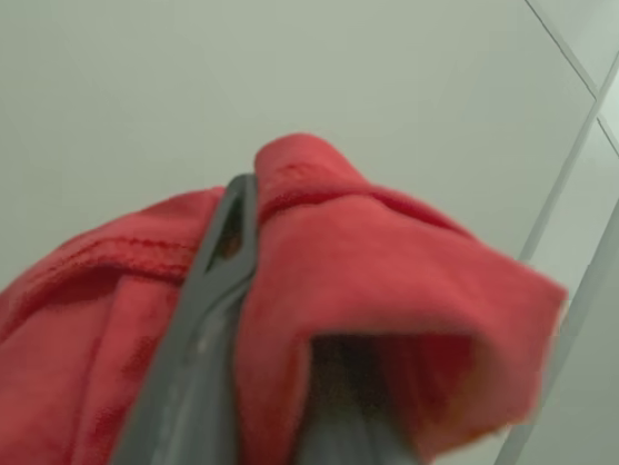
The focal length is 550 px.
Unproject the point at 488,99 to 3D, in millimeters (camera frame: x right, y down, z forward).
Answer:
(293, -219, 892)

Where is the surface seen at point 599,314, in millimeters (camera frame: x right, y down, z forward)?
(448, 125, 887)

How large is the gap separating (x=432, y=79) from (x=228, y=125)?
1.134 ft

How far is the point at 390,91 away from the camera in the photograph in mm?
747

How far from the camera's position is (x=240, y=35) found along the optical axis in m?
0.575

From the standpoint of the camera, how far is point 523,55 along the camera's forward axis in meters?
0.912

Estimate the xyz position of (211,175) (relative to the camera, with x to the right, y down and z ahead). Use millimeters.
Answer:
(-113, -65, 616)

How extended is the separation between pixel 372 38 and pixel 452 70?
7.07 inches

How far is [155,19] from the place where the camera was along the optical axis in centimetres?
51.3

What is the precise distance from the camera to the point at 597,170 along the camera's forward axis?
3.670ft

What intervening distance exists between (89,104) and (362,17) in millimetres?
361

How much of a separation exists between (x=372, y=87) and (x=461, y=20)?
0.193 meters

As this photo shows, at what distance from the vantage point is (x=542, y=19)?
89.0 centimetres

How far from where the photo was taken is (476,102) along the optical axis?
874 mm

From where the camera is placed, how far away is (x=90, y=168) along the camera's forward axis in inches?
20.83

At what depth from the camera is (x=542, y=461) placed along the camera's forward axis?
2.901ft
